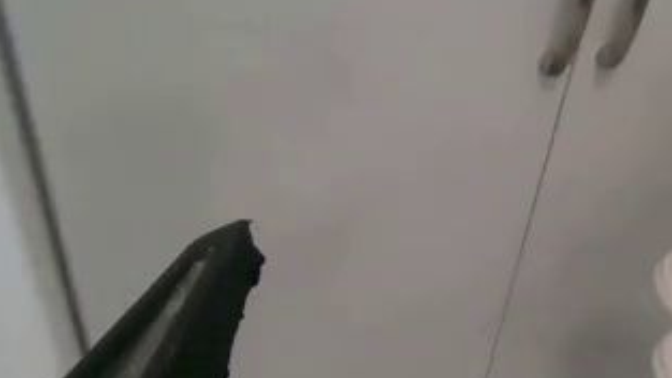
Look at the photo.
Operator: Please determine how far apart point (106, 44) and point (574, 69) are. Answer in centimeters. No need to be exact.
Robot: 24 cm.
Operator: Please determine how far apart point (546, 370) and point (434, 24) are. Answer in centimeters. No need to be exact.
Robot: 33 cm.
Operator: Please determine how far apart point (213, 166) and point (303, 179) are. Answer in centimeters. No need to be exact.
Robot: 4 cm.
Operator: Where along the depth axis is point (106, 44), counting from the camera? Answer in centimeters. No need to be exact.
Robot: 28 cm.
